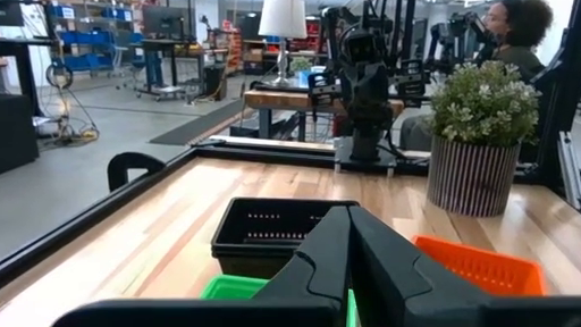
What distance is the surface at (139, 128) from the camera at, in meters? Round it. Answer: About 4.3 meters
I'd like the distance from the camera to the surface at (220, 7). Answer in meters. Round it. Answer: About 4.9 meters
Along the viewing direction, how far away is the surface at (493, 234), in meters? Round it. Answer: About 0.5 meters
Where along the depth axis is the surface at (28, 5), counting from the camera, in meters? Round it. Answer: About 4.0 meters
How far off is the surface at (243, 0) from whoever took this picture, in meters? Round it. Answer: About 4.8 meters
Quick one: depth of the surface at (187, 83), in meters? Round it. Answer: About 5.5 meters
